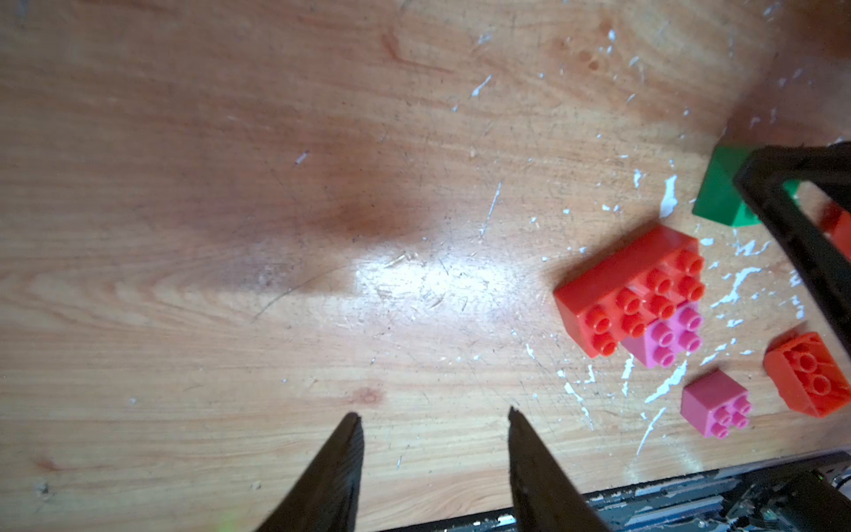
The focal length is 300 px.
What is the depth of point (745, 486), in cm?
32.5
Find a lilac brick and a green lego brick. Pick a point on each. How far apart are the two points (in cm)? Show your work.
Lilac brick: at (672, 337), depth ≈ 15.0 cm
Green lego brick: at (719, 205), depth ≈ 14.0 cm
Difference across the image ≈ 6.2 cm
Depth difference = 15.0 − 14.0 = 1.0 cm
Total distance = √(difference across the image² + depth difference²) = √(6.2² + 1.0²) = 6.3 cm
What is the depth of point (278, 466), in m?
0.154
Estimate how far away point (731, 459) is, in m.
0.293
